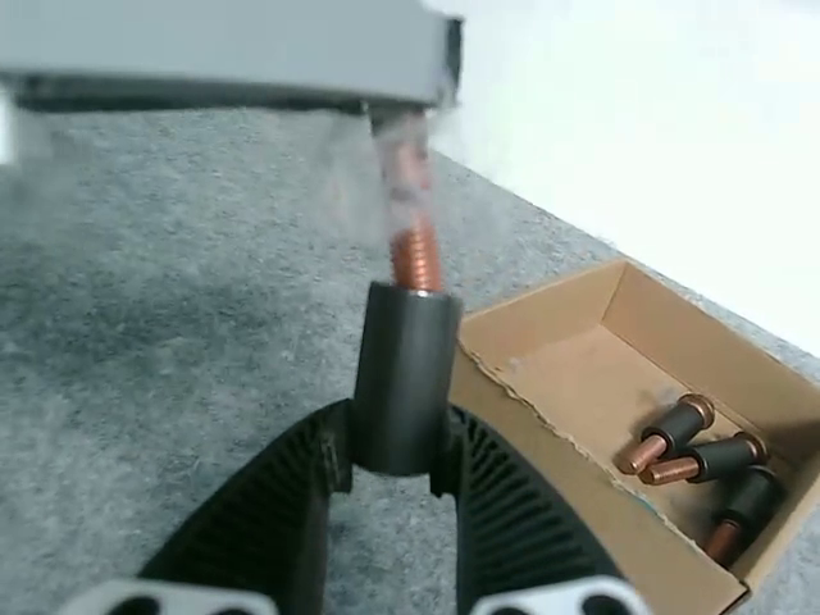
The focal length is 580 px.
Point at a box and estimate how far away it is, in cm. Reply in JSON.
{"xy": [568, 365], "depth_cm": 36.2}
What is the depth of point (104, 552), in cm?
20.3
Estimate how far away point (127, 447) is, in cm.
23.8
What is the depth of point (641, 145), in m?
0.450
